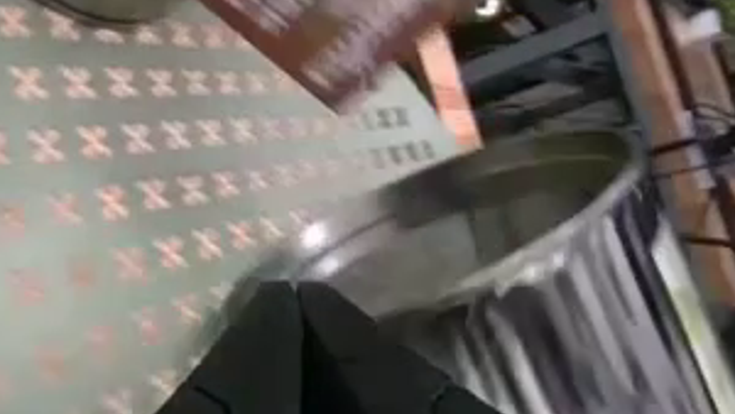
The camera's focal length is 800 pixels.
* **farther of the surface at column 13, row 351 and the surface at column 165, row 158:** The surface at column 165, row 158
* **3D distance between the surface at column 434, row 60 and the surface at column 162, row 118:** 0.566 metres
* **the surface at column 638, row 55 distance from viewpoint:** 1.740 metres
